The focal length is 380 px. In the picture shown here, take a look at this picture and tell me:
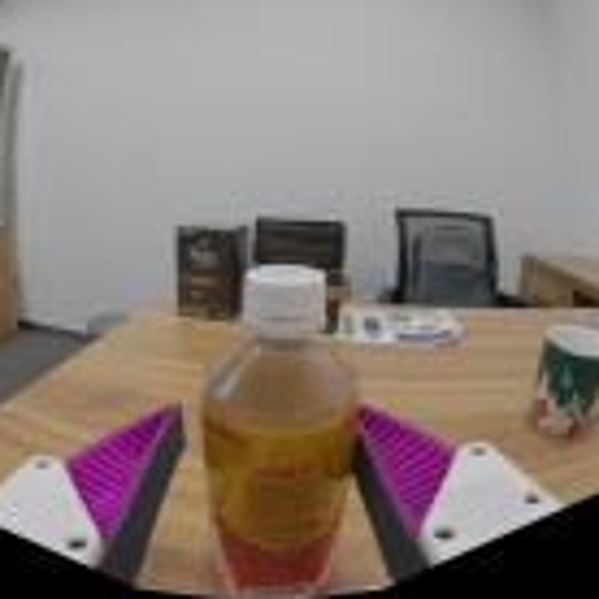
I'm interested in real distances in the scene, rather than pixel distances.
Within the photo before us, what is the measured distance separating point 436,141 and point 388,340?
137.6 centimetres

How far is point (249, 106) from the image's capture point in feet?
5.056

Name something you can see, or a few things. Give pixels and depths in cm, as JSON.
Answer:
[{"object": "bottle", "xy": [279, 431], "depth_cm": 11.6}, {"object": "table", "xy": [102, 410], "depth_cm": 32.4}, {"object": "cup", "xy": [575, 375], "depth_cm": 26.9}]

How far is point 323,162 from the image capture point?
1.612 meters

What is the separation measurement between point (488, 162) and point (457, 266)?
0.725 meters

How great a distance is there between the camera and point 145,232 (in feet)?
5.675

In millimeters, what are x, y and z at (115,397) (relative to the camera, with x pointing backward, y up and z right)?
(-350, -105, -186)

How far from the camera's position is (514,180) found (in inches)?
62.82

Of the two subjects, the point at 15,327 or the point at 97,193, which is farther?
the point at 15,327

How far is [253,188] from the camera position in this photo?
5.428 ft

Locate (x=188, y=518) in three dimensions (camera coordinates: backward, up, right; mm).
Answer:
(-217, -151, -70)

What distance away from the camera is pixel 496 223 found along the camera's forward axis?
166.1 cm

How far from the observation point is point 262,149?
63.01 inches

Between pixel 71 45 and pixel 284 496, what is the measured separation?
2.283 meters

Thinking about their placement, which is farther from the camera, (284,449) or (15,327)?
(15,327)

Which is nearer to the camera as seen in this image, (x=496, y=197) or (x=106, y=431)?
(x=106, y=431)

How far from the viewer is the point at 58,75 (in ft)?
4.857

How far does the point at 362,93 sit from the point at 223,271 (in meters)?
1.351
